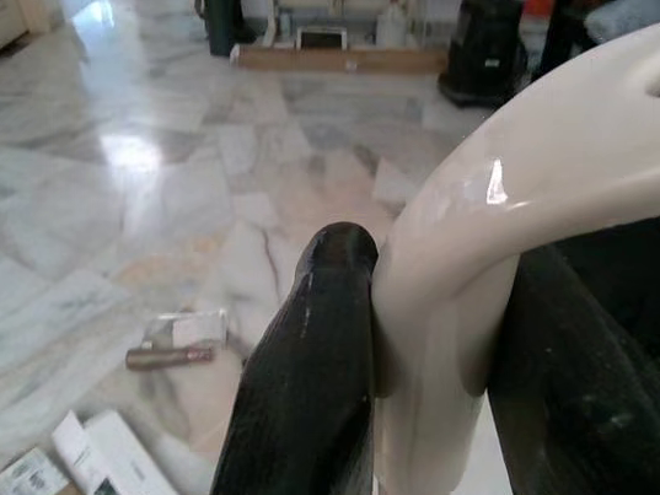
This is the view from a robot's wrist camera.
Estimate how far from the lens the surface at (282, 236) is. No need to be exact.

Approximately 127 centimetres.

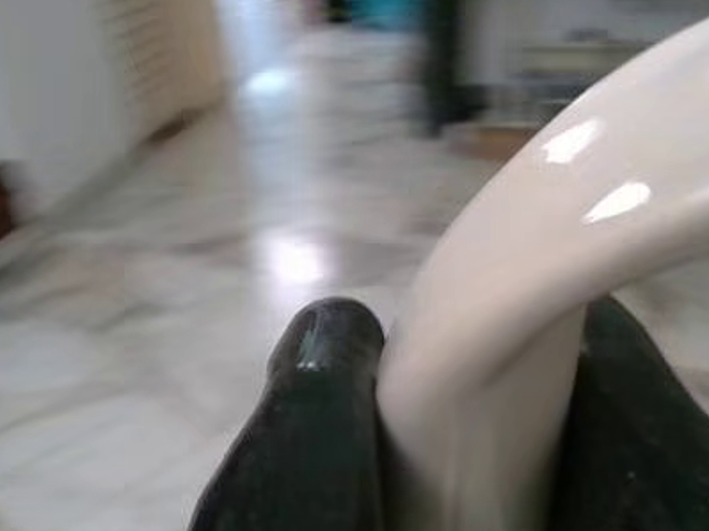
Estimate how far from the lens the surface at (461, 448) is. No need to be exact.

Approximately 7 centimetres.

